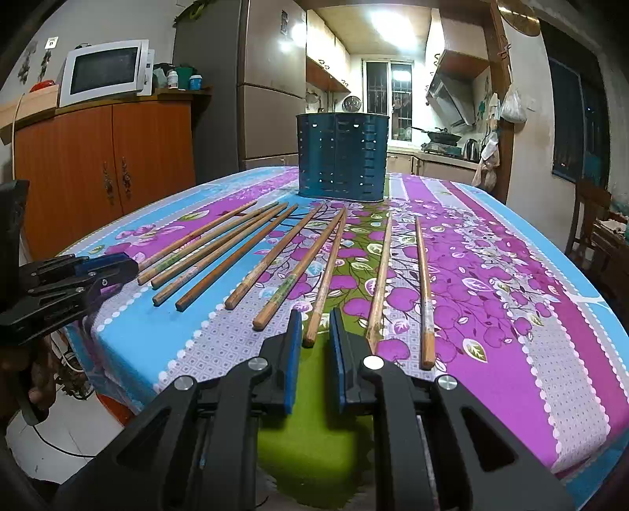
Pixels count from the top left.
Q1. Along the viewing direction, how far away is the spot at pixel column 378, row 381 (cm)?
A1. around 7.0 centimetres

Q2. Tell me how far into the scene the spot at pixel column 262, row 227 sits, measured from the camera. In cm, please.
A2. around 27.1 centimetres

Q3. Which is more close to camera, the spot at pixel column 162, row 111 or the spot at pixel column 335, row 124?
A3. the spot at pixel column 335, row 124

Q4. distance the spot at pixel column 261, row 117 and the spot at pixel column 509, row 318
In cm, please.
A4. around 113.5 centimetres

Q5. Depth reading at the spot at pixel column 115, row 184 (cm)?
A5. around 60.9 centimetres

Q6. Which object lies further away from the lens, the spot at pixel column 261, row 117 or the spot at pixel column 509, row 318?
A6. the spot at pixel column 261, row 117

